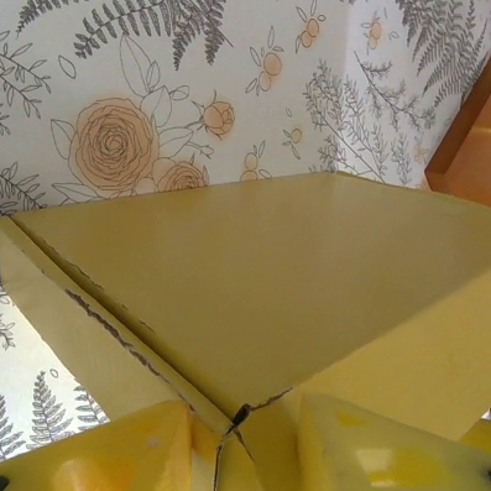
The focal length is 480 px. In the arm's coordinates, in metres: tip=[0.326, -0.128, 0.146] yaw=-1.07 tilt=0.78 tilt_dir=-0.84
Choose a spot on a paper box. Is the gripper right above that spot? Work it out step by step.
Paper box: at (231, 299)
Where the gripper would land: (247, 422)
Error right in the picture ≈ 0.022 m (measured parallel to the ground, though from here the point appears left of the landing spot)
Error up in the picture ≈ 0.011 m
Picture right, in the arm's axes = (cos(yaw), sin(yaw)) = (cos(-1.07), sin(-1.07)) = (0.480, -0.877)
Picture up, in the arm's axes = (-sin(yaw), cos(yaw)) = (0.877, 0.480)
Move = error right · picture right + error up · picture up = 0.022 · (0.480, -0.877) + 0.011 · (0.877, 0.480) = (0.020, -0.014) m
New position = tip + move = (0.326, -0.128) + (0.020, -0.014) = (0.346, -0.142) m
Distance to move = √(0.020² + (-0.014)²) = 0.024 m
Lined up (within 0.02 m)? 0.024 ≥ 0.02, so no
